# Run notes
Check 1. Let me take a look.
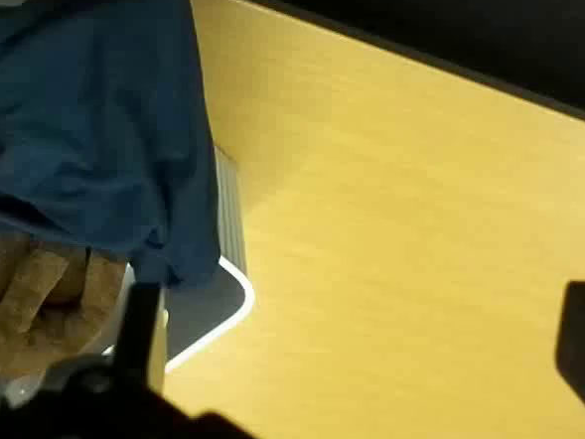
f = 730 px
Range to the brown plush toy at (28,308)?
About 463 millimetres.
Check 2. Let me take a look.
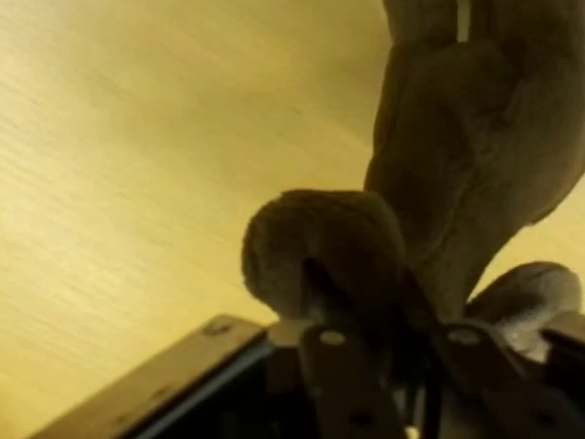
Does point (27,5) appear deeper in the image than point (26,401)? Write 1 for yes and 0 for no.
0
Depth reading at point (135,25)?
About 333 millimetres.
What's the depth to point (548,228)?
About 386 millimetres.
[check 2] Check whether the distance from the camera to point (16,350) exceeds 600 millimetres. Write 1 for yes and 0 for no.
0
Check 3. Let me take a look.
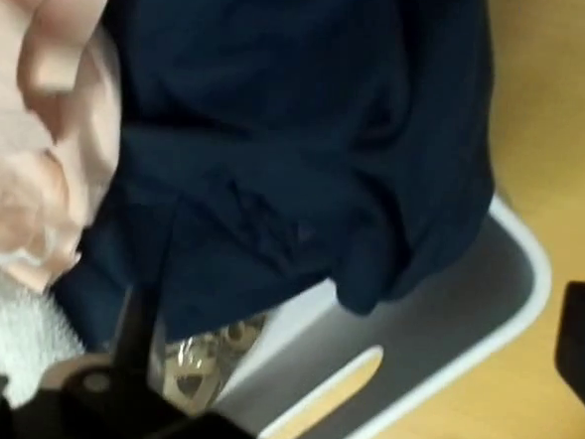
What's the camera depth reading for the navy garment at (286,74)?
About 248 millimetres.
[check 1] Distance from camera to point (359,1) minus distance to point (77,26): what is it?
About 892 millimetres.
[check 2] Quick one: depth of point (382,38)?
About 336 millimetres.
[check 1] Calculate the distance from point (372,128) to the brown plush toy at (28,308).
About 294 millimetres.
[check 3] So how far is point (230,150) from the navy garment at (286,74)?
About 45 millimetres.
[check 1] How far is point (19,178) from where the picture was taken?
About 399 millimetres.
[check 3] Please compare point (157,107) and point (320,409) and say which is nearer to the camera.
Point (157,107).
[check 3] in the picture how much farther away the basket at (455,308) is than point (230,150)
About 46 millimetres.
